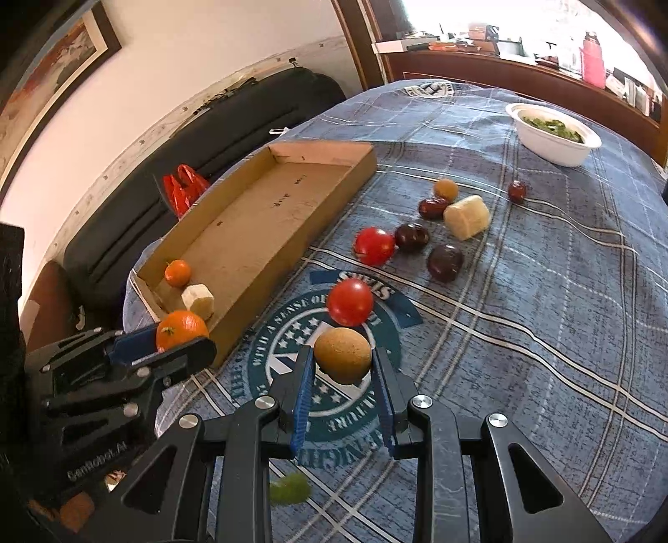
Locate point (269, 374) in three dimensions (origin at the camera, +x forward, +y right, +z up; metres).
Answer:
(0.183, -0.054, -0.066)

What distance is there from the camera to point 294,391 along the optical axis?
3.36 inches

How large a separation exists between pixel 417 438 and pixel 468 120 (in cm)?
46.7

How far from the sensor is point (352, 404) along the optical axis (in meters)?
0.16

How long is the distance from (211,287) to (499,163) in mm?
362

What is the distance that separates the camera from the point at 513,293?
0.16 meters

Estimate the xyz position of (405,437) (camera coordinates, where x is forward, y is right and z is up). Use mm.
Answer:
(69, 20, -47)

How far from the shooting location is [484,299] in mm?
167

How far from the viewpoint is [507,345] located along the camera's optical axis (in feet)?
0.47

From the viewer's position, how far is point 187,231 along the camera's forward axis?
1.040 ft

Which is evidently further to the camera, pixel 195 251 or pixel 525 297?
pixel 195 251

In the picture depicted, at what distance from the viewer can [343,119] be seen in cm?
43.9

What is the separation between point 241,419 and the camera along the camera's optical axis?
69 mm

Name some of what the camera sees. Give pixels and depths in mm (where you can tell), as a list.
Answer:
- black sofa (142, 214): 945 mm
- brown round fruit (342, 354): 110 mm
- white bowl (552, 145)
- held mandarin (181, 329): 124 mm

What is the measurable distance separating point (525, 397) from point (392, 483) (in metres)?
0.10

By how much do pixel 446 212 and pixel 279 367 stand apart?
0.19 m

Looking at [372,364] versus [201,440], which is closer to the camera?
[201,440]

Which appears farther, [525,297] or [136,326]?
[136,326]
